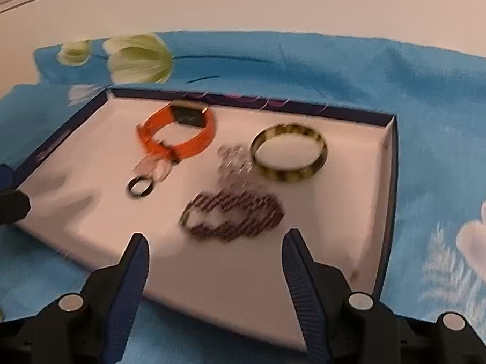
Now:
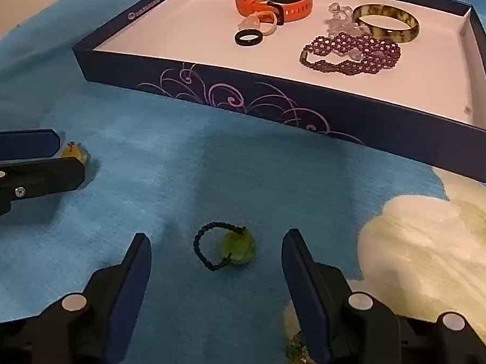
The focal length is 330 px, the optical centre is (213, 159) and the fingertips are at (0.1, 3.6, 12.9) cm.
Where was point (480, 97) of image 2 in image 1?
[372, 254]
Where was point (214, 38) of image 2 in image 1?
[111, 185]
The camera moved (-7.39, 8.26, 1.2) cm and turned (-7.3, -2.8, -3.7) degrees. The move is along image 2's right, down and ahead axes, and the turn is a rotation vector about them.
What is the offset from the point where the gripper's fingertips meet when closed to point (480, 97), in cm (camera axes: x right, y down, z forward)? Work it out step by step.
Same point in image 1: (372, 254)
Lens distortion: too large to triangulate
Depth ≈ 15.6 cm
Right of the camera ≈ 17.1 cm
Down from the camera ≈ -4.0 cm
Offset = (right, down, depth) - fingertips = (17.1, -4.0, 15.6) - (0.1, 3.6, 12.9) = (17.0, -7.6, 2.7) cm
If I closed now, would that point be between the fingertips? no
